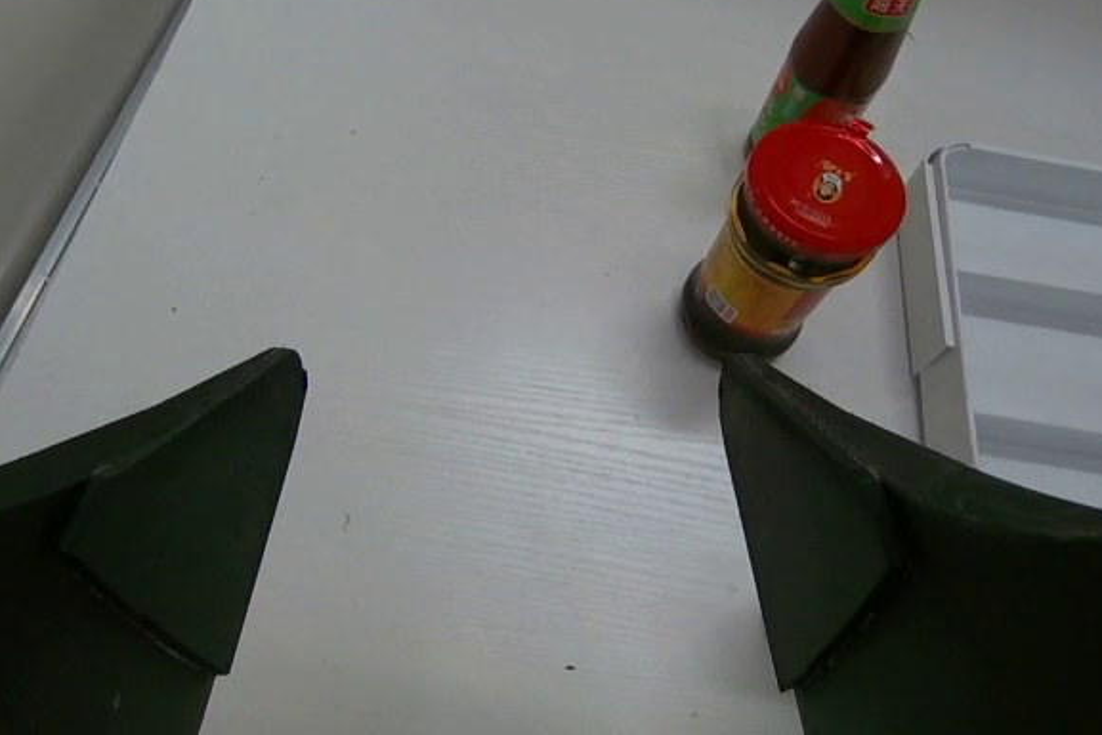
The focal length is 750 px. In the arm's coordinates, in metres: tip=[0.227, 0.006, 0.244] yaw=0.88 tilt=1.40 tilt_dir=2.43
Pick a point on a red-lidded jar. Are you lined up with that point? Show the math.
Red-lidded jar: at (797, 249)
Going straight down, the gripper lands at: (480, 562)
Gap right in the picture ≈ 0.118 m
Gap up in the picture ≈ 0.099 m
Picture right, in the arm's axes = (cos(yaw), sin(yaw)) = (cos(0.88), sin(0.88)) = (0.637, 0.771)
Picture up, in the arm's axes = (-sin(yaw), cos(yaw)) = (-0.771, 0.637)
Move = gap right × picture right + gap up × picture up = 0.118 × (0.637, 0.771) + 0.099 × (-0.771, 0.637) = (-0.001, 0.154) m
New position = tip + move = (0.227, 0.006) + (-0.001, 0.154) = (0.226, 0.160) m
Distance to move = √((-0.001)² + 0.154²) = 0.154 m
Lined up (within 0.02 m)? 0.154 ≥ 0.02, so no
